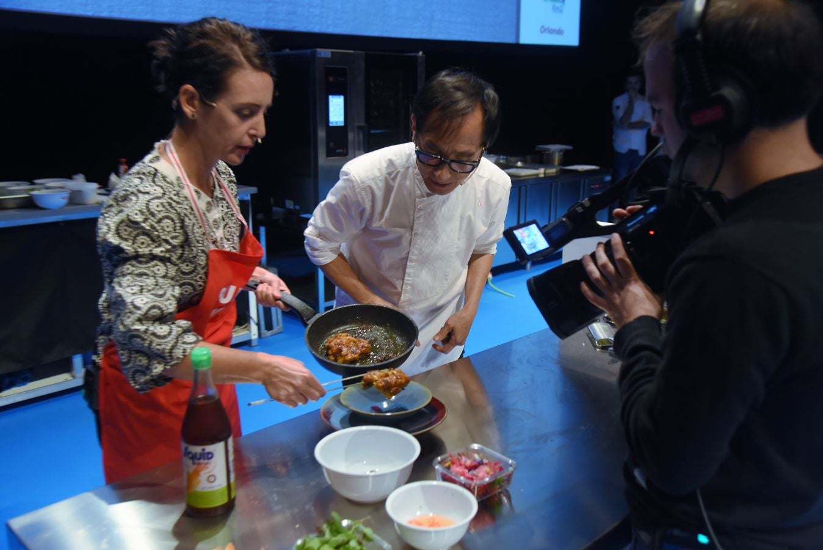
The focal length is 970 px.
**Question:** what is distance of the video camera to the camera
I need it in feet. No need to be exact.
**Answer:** Approximately 5 feet

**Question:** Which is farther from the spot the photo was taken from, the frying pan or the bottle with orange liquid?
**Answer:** The frying pan

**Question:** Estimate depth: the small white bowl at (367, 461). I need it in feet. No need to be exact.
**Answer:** Approximately 6 feet

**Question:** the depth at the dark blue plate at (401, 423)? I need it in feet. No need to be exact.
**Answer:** Approximately 6 feet

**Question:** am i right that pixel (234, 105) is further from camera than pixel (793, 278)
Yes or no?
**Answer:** Yes

